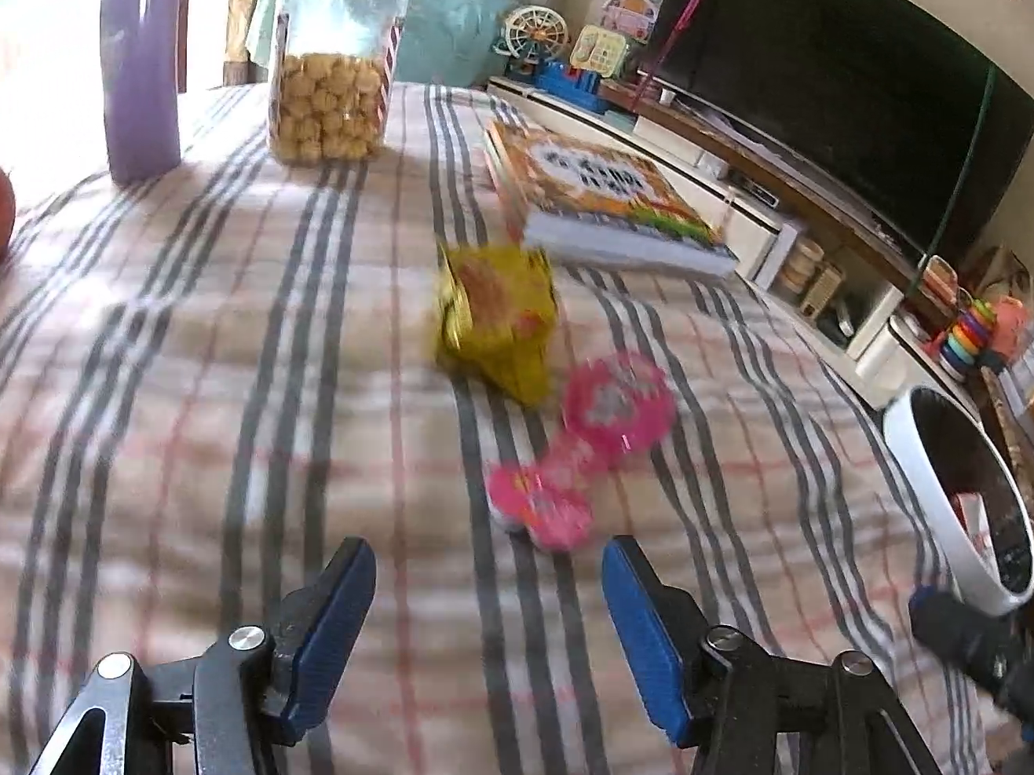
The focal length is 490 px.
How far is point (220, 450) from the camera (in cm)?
14.5
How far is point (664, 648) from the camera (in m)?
0.073
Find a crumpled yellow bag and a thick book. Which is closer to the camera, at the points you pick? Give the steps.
Crumpled yellow bag: pixel (496, 315), depth ≈ 16.9 cm
Thick book: pixel (602, 197), depth ≈ 29.8 cm
Comparison: 16.9 < 29.8
Closer: crumpled yellow bag
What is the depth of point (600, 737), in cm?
11.9
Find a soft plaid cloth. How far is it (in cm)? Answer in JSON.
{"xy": [194, 456], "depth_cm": 14.1}
